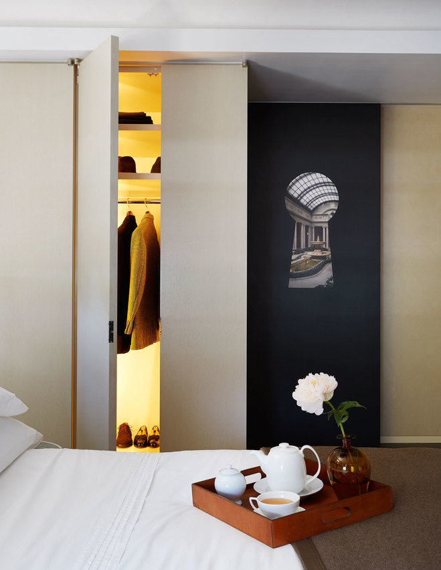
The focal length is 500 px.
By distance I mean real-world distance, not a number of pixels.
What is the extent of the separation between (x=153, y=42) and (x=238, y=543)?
252 cm

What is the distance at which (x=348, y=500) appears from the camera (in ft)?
3.74

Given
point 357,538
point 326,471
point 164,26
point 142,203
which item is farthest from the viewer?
point 142,203

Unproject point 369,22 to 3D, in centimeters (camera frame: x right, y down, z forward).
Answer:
(83, -147, 278)

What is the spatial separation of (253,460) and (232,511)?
0.45m

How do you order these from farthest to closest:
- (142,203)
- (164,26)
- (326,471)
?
(142,203) > (164,26) > (326,471)

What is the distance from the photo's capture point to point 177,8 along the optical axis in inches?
107

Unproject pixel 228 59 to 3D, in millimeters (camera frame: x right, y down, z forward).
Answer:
(46, -1277, 2822)

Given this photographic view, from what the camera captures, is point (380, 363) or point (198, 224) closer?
point (198, 224)

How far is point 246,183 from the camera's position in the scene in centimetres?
282

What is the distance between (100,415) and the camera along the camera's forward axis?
7.66 ft

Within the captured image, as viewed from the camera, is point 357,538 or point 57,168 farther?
point 57,168

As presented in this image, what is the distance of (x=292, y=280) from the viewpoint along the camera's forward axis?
3.56 m

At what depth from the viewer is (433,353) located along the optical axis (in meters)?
3.65

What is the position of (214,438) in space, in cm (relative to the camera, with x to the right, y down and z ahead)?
(-3, 87, 283)

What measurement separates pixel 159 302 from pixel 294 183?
135 cm

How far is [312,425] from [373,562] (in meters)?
2.62

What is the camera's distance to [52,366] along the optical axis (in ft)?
9.11

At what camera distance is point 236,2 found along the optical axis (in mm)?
2672

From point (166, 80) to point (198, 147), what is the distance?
1.39 ft

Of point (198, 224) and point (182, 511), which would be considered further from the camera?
point (198, 224)

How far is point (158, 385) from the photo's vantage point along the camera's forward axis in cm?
348

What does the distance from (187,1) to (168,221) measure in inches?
46.3
